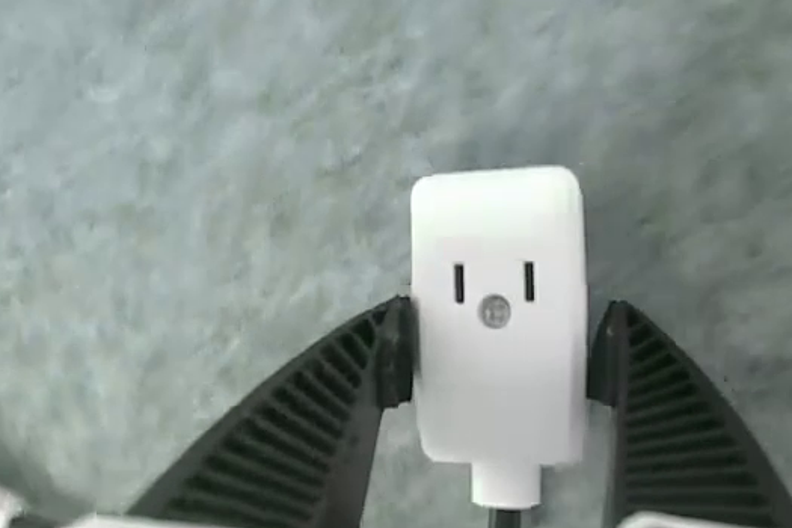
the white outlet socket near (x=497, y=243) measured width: 3 cm
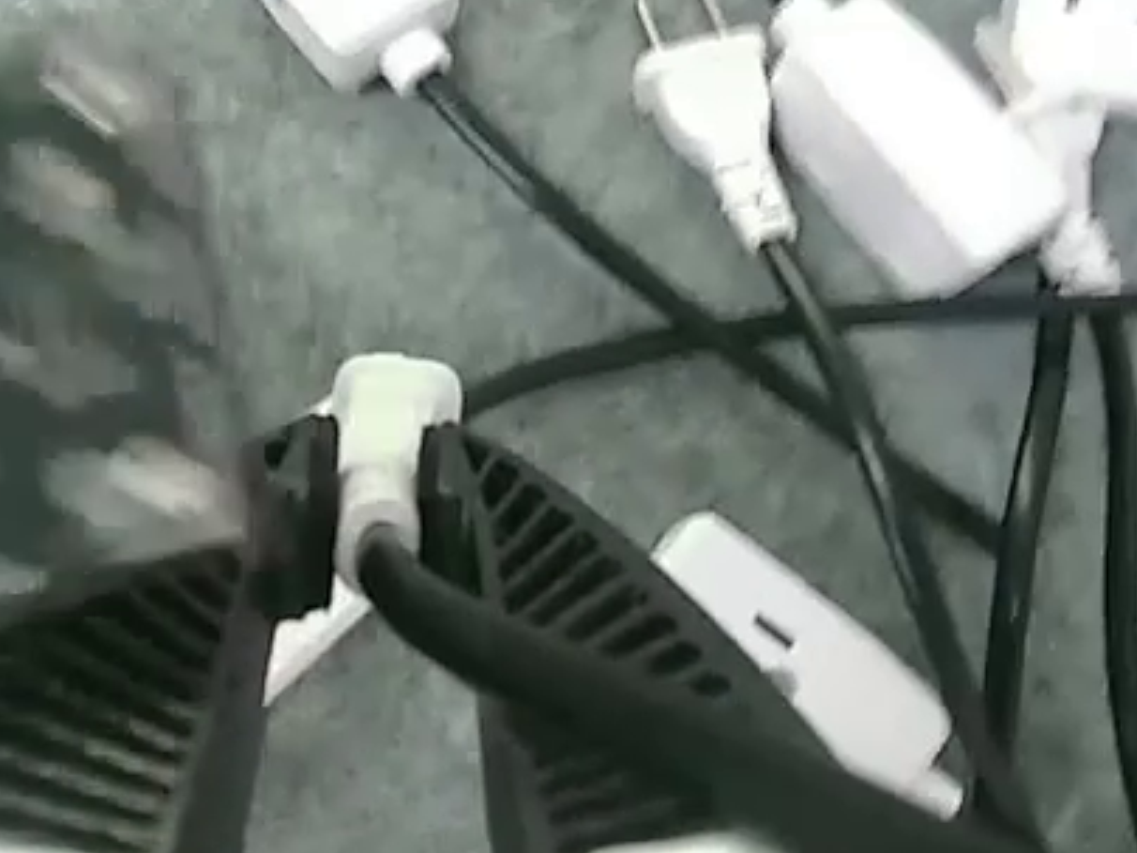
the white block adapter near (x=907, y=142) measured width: 3 cm
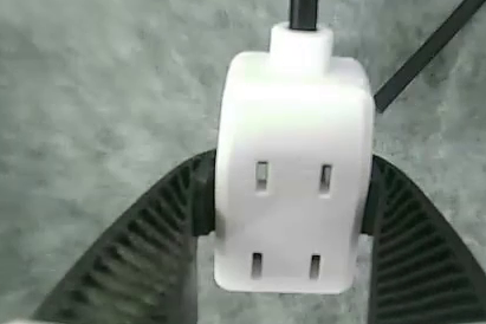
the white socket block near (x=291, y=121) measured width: 3 cm
